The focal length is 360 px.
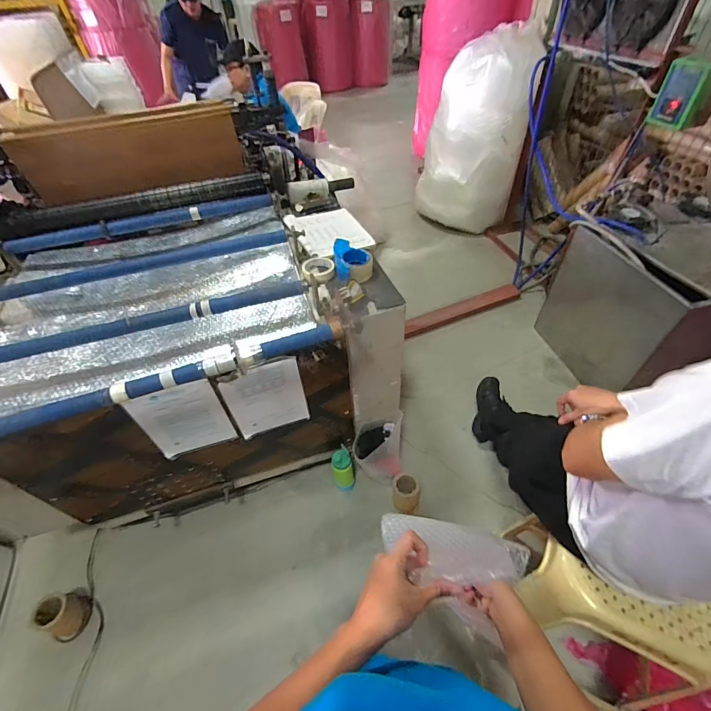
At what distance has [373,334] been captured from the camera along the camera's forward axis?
3.327 ft

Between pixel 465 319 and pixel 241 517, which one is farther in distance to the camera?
pixel 465 319

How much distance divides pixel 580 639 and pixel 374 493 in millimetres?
772

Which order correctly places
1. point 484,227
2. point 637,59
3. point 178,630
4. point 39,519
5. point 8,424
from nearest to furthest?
point 8,424, point 178,630, point 39,519, point 637,59, point 484,227

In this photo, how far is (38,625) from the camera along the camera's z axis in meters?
1.07

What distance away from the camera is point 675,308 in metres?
1.28

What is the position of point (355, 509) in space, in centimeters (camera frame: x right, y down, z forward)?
(0.1, 59.2, 134.9)

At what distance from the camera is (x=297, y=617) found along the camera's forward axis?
3.845ft

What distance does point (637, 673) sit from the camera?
3.029 feet

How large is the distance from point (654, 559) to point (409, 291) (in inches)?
83.68

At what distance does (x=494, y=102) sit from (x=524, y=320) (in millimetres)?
1244

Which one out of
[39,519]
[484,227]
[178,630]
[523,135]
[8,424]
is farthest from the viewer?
[484,227]

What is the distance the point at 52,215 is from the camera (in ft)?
3.91

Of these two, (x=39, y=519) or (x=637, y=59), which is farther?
(x=637, y=59)

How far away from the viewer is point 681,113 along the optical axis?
1.42 metres

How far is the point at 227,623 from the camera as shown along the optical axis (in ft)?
3.83

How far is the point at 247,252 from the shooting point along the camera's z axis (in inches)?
46.95

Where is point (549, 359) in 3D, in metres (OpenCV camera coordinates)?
(0.985, 0.027, 1.834)

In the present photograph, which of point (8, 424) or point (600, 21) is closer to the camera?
point (8, 424)

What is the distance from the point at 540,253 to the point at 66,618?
3088mm

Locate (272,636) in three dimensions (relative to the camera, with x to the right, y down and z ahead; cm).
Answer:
(-27.4, 92.8, 114.1)

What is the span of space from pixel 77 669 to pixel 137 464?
65.9cm

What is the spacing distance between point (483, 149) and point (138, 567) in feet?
9.00
